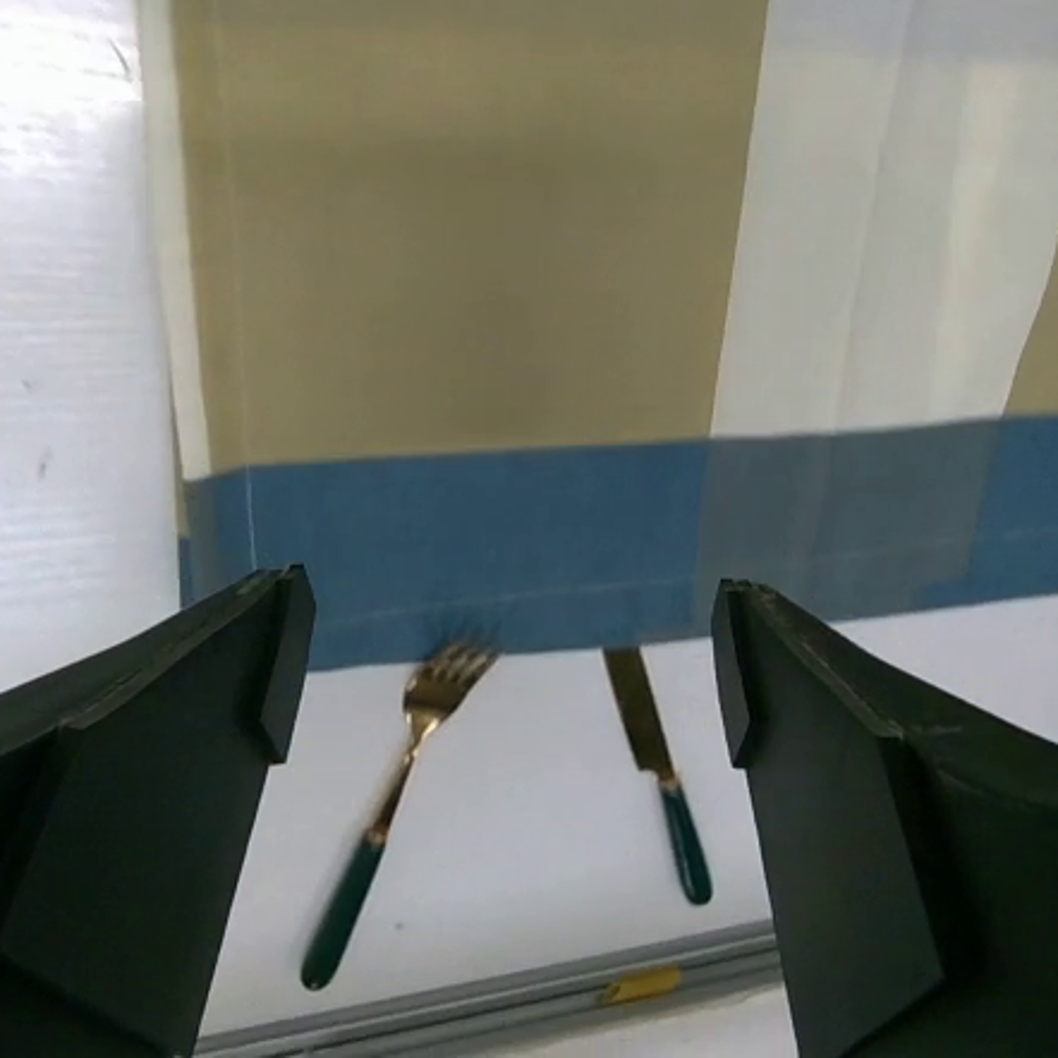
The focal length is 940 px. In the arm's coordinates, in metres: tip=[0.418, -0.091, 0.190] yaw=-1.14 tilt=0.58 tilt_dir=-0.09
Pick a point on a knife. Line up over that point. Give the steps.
Knife: at (625, 664)
Where the gripper would land: (360, 351)
Offset right in the picture ~ 0.101 m
Offset up in the picture ~ -0.140 m
Picture right, in the arm's axes = (cos(yaw), sin(yaw)) = (cos(-1.14), sin(-1.14)) = (0.418, -0.909)
Picture up, in the arm's axes = (-sin(yaw), cos(yaw)) = (0.909, 0.418)
Move = offset right * picture right + offset up * picture up = 0.101 * (0.418, -0.909) + (-0.140) * (0.909, 0.418) = (-0.085, -0.150) m
Goal = tip + move = (0.418, -0.091) + (-0.085, -0.150) = (0.333, -0.241) m
Length of the move = sqrt((-0.085)**2 + (-0.150)**2) = 0.172 m
Lined up to begin with (within 0.02 m)? 0.172 >= 0.02, so no
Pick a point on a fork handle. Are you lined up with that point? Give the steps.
Fork handle: at (338, 920)
Where the gripper would land: (360, 351)
Offset right in the picture ~ -0.025 m
Offset up in the picture ~ -0.244 m
Picture right, in the arm's axes = (cos(yaw), sin(yaw)) = (cos(-1.14), sin(-1.14)) = (0.418, -0.909)
Picture up, in the arm's axes = (-sin(yaw), cos(yaw)) = (0.909, 0.418)
Move = offset right * picture right + offset up * picture up = -0.025 * (0.418, -0.909) + (-0.244) * (0.909, 0.418) = (-0.232, -0.079) m
Goal = tip + move = (0.418, -0.091) + (-0.232, -0.079) = (0.186, -0.170) m
Length of the move = sqrt((-0.232)**2 + (-0.079)**2) = 0.245 m
Lined up (within 0.02 m)? 0.245 >= 0.02, so no
